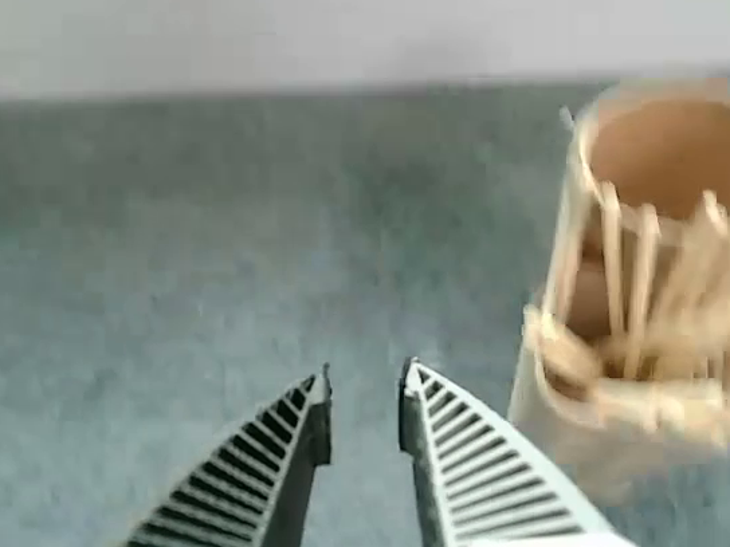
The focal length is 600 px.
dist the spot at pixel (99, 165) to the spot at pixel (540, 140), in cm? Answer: About 36.6 cm apart.
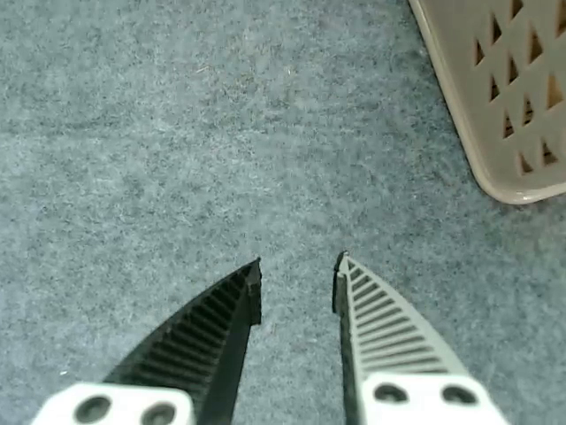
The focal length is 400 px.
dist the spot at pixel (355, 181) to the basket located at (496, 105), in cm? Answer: About 6.6 cm apart.
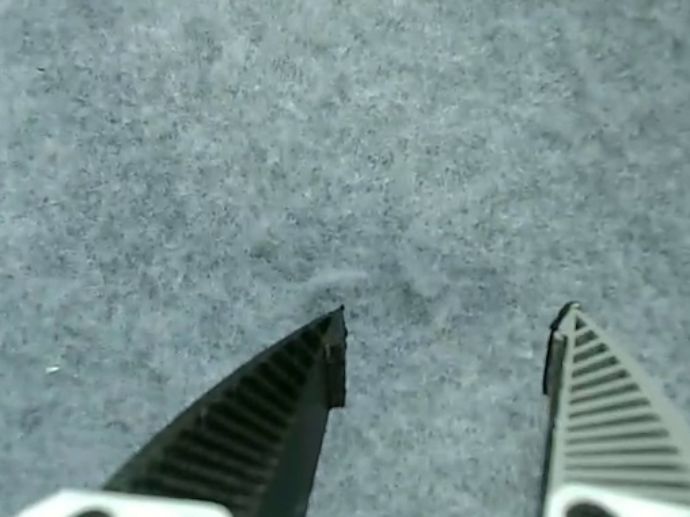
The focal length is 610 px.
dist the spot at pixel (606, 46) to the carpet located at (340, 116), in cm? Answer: About 6.5 cm apart.
